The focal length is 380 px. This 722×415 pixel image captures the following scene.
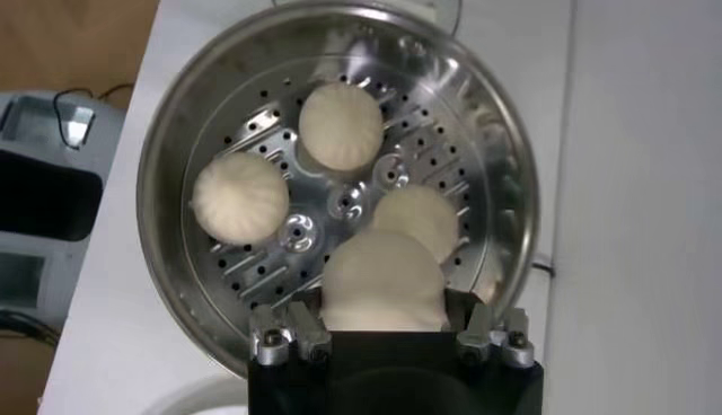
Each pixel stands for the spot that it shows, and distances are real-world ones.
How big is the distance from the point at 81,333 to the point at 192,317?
28.2cm

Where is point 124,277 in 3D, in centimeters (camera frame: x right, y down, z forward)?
(-28.4, 7.8, 43.8)

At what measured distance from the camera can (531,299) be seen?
1.671 feet

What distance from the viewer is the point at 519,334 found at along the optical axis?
0.159 m

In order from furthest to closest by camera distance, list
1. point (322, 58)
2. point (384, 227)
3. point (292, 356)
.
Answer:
point (322, 58), point (384, 227), point (292, 356)

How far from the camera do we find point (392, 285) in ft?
0.742

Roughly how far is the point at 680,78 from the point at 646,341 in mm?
276

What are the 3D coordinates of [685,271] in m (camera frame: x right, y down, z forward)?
(0.297, 0.055, 0.344)

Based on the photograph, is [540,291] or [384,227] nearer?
[384,227]

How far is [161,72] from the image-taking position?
1.582ft

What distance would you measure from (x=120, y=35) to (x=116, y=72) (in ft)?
0.428

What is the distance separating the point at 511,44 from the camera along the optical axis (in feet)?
1.856

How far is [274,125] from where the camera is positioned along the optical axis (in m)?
0.340

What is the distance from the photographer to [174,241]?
28.6 cm

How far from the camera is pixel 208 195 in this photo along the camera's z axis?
28.5cm

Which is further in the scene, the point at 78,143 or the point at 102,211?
the point at 78,143

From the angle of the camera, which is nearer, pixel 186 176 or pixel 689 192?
pixel 186 176

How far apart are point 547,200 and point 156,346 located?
54.6cm

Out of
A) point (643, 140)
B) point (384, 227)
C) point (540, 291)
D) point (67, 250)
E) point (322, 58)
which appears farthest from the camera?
point (67, 250)

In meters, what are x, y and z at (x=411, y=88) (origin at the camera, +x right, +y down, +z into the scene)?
(0.044, -0.119, 0.359)

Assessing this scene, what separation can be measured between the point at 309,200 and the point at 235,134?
0.291 feet

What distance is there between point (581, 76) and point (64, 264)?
1.130 metres

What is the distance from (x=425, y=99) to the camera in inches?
14.16
